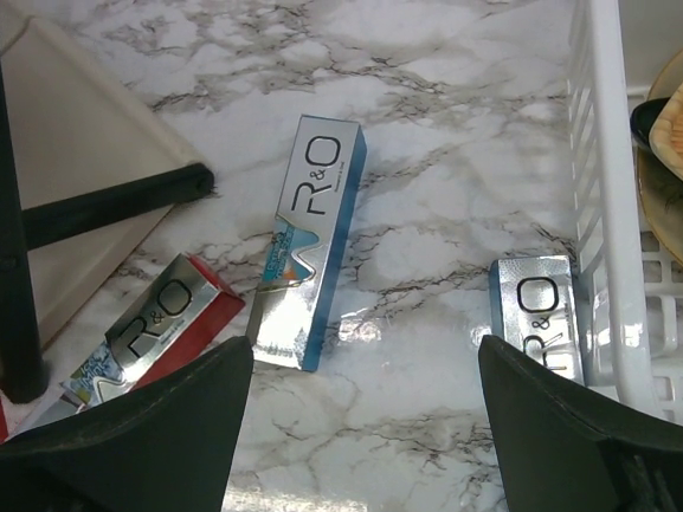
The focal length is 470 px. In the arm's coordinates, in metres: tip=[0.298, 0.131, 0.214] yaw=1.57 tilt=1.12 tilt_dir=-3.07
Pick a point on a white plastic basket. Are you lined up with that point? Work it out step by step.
White plastic basket: at (661, 337)
Where the gripper would land, going straight down: (414, 377)
Error right in the picture ≈ 0.155 m
Error up in the picture ≈ 0.019 m
Picture right, in the arm's axes = (cos(yaw), sin(yaw)) = (cos(1.57), sin(1.57)) = (0.001, 1.000)
Picture up, in the arm's axes = (-sin(yaw), cos(yaw)) = (-1.000, 0.001)
Move = error right × picture right + error up × picture up = 0.155 × (0.001, 1.000) + 0.019 × (-1.000, 0.001) = (-0.019, 0.155) m
New position = tip + move = (0.298, 0.131) + (-0.019, 0.155) = (0.279, 0.286) m
Distance to move = √((-0.019)² + 0.155²) = 0.156 m
Lined up (within 0.02 m)? 0.156 ≥ 0.02, so no
